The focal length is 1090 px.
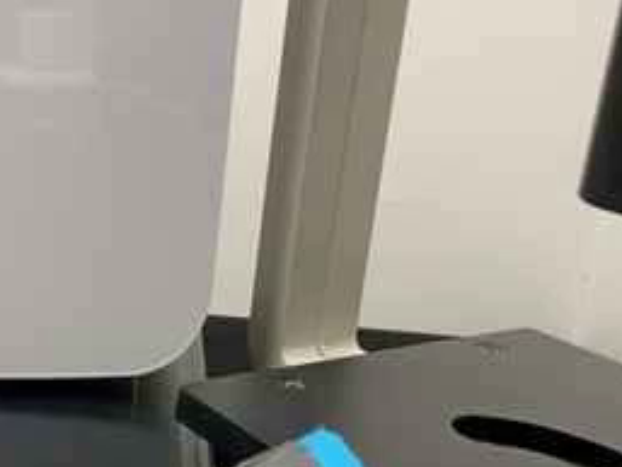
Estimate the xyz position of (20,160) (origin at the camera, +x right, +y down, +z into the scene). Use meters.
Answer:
(-0.099, -0.025, 0.369)

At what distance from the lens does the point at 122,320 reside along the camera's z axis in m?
0.392

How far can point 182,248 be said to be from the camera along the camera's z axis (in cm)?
38.5

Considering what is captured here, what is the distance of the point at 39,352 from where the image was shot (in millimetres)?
393

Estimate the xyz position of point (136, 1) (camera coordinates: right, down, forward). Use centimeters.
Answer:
(-5.6, -7.5, 35.6)

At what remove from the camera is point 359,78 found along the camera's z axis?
398mm

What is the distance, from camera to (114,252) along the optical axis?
1.257 ft

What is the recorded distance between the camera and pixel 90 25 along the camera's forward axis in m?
0.357

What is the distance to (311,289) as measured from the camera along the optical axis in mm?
418

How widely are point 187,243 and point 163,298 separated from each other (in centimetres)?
2.3

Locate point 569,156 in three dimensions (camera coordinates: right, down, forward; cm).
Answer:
(21.5, -6.3, 94.8)

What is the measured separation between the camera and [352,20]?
15.32 inches

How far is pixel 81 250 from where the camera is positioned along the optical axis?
0.382 meters
